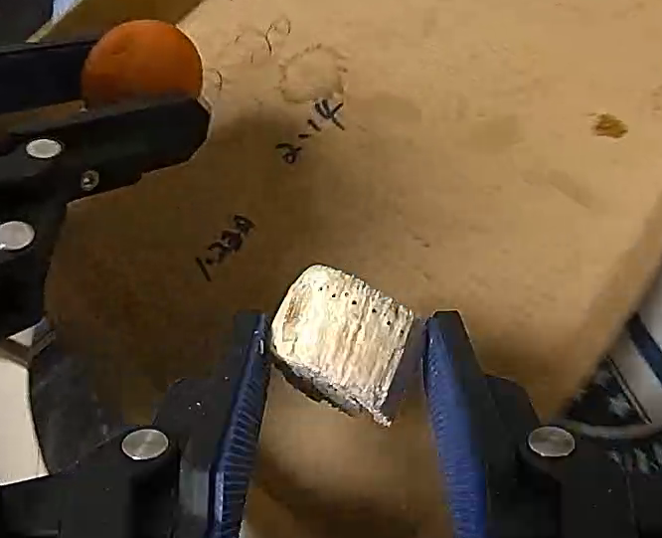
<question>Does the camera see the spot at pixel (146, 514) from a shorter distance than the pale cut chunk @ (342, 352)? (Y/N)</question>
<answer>Y.</answer>
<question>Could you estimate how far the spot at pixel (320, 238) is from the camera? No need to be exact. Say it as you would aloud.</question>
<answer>Eighteen centimetres.</answer>
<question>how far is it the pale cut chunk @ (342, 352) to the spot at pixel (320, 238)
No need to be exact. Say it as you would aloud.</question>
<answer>Eight centimetres.</answer>
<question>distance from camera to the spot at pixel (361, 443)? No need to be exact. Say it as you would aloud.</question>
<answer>Sixteen centimetres.</answer>
